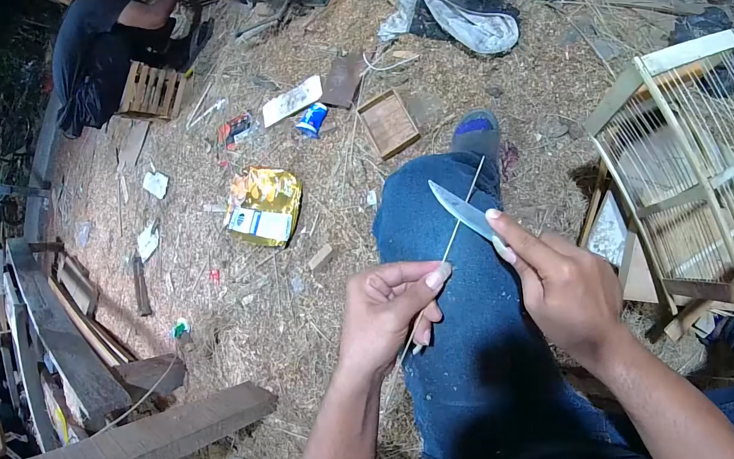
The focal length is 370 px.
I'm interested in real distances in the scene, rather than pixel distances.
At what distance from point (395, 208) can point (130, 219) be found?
158.3cm

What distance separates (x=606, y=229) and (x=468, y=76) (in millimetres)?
530

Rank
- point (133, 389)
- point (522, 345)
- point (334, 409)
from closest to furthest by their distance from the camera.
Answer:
point (334, 409)
point (522, 345)
point (133, 389)

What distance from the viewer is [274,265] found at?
105.8cm

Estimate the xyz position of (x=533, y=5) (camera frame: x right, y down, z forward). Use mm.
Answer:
(379, -593, 756)

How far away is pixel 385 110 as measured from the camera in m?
0.934

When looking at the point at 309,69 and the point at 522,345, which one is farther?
the point at 309,69

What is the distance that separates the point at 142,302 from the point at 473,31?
1508 mm

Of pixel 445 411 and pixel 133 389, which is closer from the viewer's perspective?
pixel 445 411

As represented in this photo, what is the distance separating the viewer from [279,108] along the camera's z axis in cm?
110.4

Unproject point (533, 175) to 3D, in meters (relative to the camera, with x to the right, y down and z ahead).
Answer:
(0.375, -0.132, 0.783)

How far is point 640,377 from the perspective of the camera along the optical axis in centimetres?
23.3

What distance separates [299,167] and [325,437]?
83.3 cm

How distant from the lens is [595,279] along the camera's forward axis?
0.264 metres

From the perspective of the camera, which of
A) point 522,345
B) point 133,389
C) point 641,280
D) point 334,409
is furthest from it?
point 133,389

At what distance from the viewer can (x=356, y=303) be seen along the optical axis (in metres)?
0.331

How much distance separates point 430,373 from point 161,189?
4.580 feet

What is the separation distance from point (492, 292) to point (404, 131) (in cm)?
64.3

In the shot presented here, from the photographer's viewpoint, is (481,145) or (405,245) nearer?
(405,245)

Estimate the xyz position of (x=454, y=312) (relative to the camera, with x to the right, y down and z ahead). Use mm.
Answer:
(85, 80, 346)

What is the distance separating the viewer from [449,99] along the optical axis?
0.876 metres

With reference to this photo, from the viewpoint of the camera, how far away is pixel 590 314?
260 mm

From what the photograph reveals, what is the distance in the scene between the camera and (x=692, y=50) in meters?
0.272
